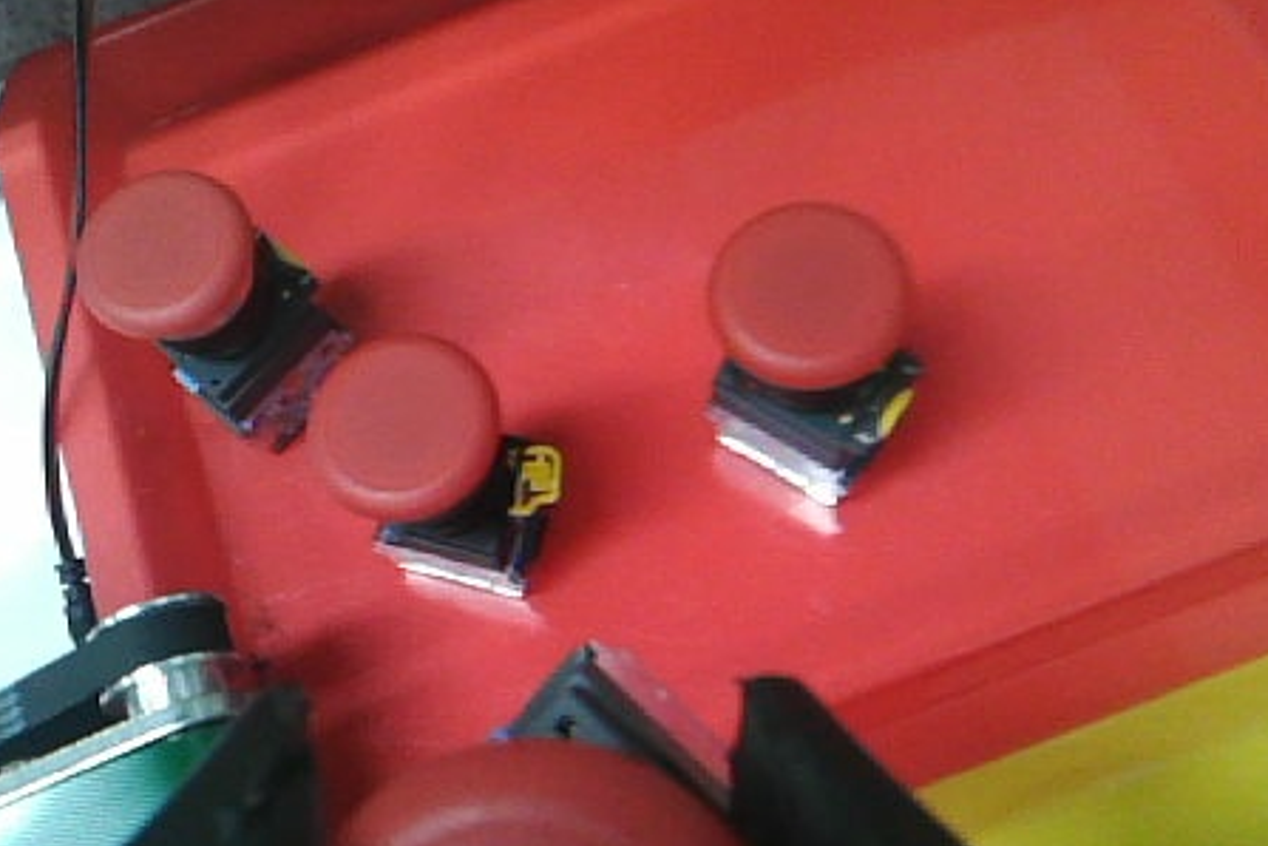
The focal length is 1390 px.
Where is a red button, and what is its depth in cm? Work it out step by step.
Location: (809, 285)
Edge pixels: (710, 296), (906, 296)
Size in pixels = 906 - 710 = 196 px
Real size ≈ 3.6 cm
Depth = focal length * real size / size in pixels = 1390 * 3.6 / 196 = 25.5 cm
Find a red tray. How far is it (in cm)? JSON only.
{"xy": [1076, 32], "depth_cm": 35.6}
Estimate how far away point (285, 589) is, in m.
0.338
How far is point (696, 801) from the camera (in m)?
0.101
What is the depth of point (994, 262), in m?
0.337
